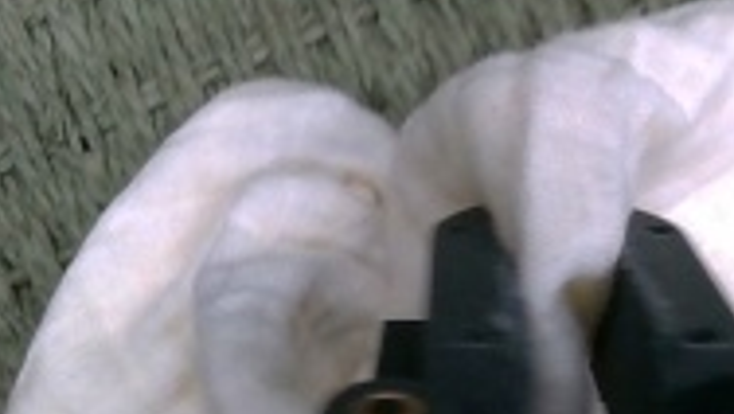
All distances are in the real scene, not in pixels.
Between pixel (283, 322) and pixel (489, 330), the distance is 5.3 centimetres.
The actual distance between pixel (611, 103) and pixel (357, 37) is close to 7.5 centimetres.
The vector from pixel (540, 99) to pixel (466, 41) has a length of 6.5 centimetres.
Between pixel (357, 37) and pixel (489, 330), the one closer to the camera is pixel (489, 330).
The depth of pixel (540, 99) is 9.8 centimetres.
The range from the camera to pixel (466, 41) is 16.1 centimetres.
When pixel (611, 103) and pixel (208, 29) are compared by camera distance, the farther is pixel (208, 29).
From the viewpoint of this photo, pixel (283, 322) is 12.8 centimetres away.
